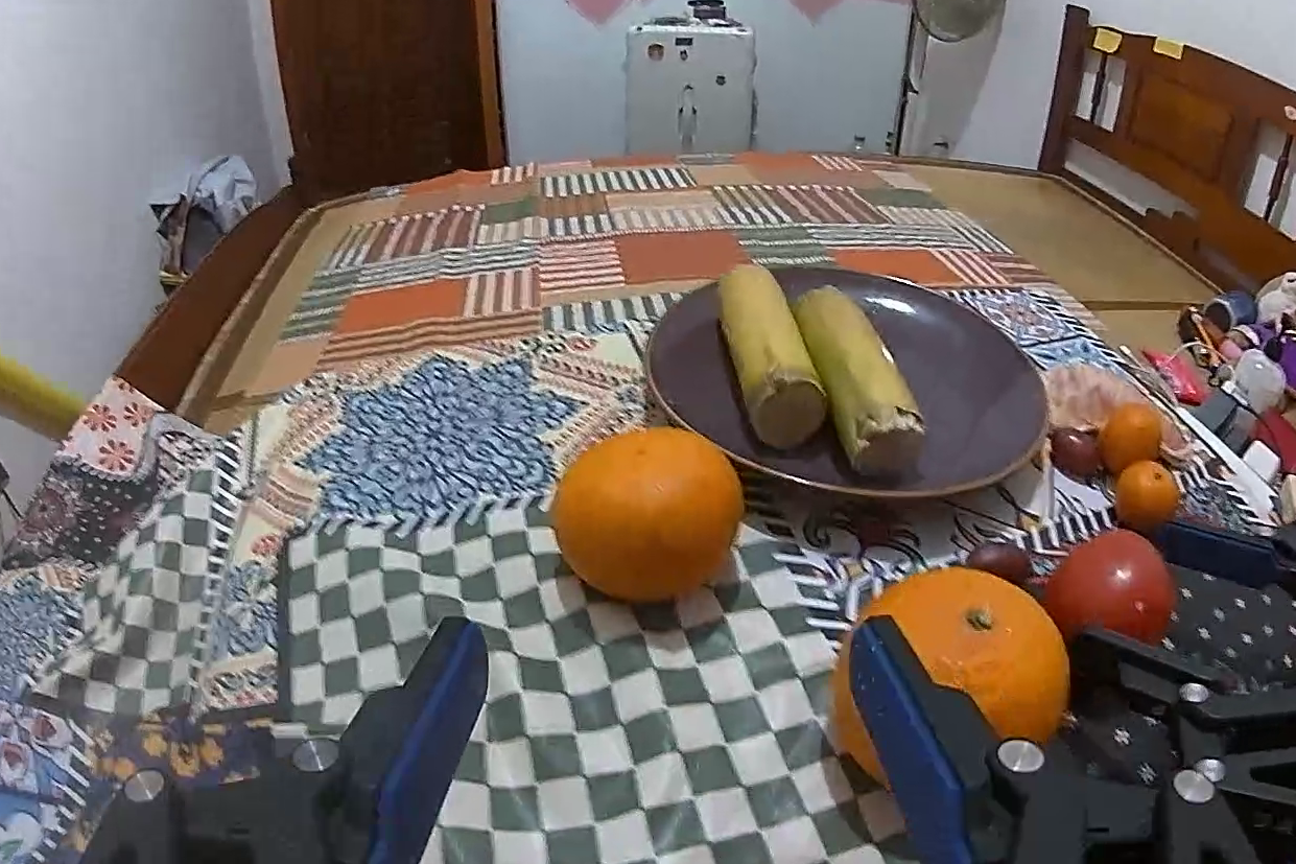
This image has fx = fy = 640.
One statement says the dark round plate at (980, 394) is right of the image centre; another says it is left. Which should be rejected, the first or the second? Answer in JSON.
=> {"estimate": "the second"}
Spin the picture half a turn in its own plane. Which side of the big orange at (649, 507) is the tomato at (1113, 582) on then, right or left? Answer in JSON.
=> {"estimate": "left"}
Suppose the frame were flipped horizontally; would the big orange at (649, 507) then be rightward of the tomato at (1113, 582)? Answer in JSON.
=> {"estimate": "yes"}
